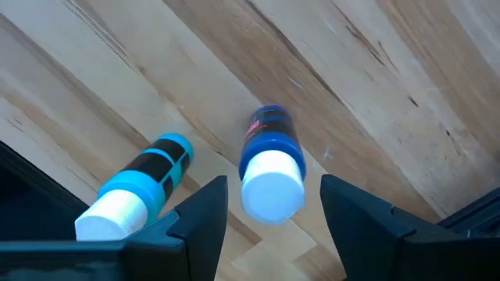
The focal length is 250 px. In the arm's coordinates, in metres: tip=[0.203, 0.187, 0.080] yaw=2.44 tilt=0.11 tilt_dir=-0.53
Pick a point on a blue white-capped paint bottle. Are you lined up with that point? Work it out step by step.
Blue white-capped paint bottle: pixel (271, 163)
Where the gripper would land: (279, 183)
Gap right in the picture ≈ -0.004 m
Gap up in the picture ≈ 0.010 m
Picture right, in the arm's axes = (cos(yaw), sin(yaw)) = (cos(2.44), sin(2.44)) = (-0.764, 0.645)
Picture up, in the arm's axes = (-sin(yaw), cos(yaw)) = (-0.645, -0.764)
Move = gap right · picture right + gap up · picture up = -0.004 · (-0.764, 0.645) + 0.010 · (-0.645, -0.764) = (-0.003, -0.010) m
Goal = tip + move = (0.203, 0.187) + (-0.003, -0.010) = (0.200, 0.177) m
Length of the move = √((-0.003)² + (-0.010)²) = 0.010 m
Lined up (within 0.02 m)? 0.010 < 0.02, so yes
